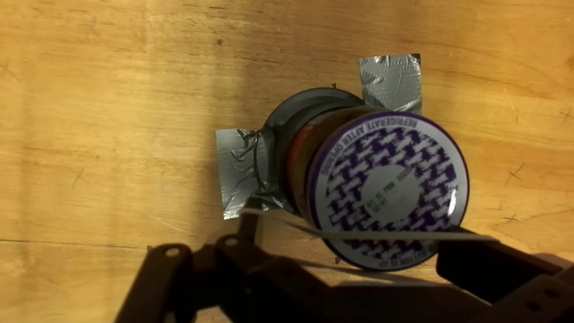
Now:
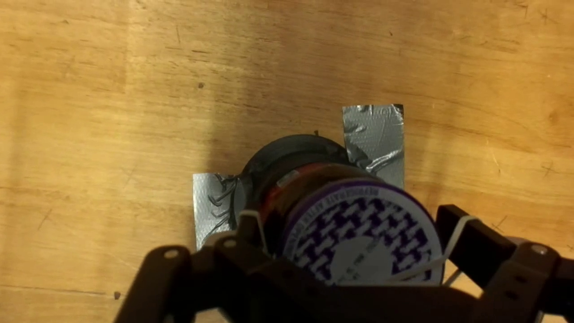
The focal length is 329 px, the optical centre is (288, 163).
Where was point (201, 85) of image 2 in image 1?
[219, 42]
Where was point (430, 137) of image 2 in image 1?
[447, 86]
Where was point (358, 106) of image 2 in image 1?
[375, 58]
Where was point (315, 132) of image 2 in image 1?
[332, 85]
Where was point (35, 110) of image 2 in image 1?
[61, 72]
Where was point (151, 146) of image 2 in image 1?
[174, 104]
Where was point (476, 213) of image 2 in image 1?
[493, 162]
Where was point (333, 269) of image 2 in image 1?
[364, 192]
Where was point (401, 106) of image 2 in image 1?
[418, 55]
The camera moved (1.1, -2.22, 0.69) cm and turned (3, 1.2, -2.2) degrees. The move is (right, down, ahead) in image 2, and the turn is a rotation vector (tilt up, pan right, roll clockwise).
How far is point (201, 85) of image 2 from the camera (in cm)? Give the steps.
Same point in image 1: (219, 42)
Lens distortion: small
Corrected for the turn = (219, 42) rotated by (-3, -1.2, 2.2) degrees = (217, 58)
Disparity in y = 58 - 85 = -27 px
Pixels from centre = 58 - 163 = -105 px
Depth = (focal length · move down - pixels from centre · move ahead) / disparity = (329 · (-2.22) - (-105) · 0.69) / (-27) = (-730.38 - (-72.45)) / (-27) = -657.93 / (-27) = 24.4 cm
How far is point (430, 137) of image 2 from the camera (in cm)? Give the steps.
Same point in image 1: (447, 86)
Lens distortion: small
Corrected for the turn = (447, 86) rotated by (-3, -1.2, 2.2) degrees = (439, 111)
Disparity in y = 111 - 137 = -26 px
Pixels from centre = 111 - 163 = -52 px
Depth = (focal length · move down - pixels from centre · move ahead) / disparity = (329 · (-2.22) - (-52) · 0.69) / (-26) = (-730.38 - (-35.88)) / (-26) = -694.5 / (-26) = 26.7 cm
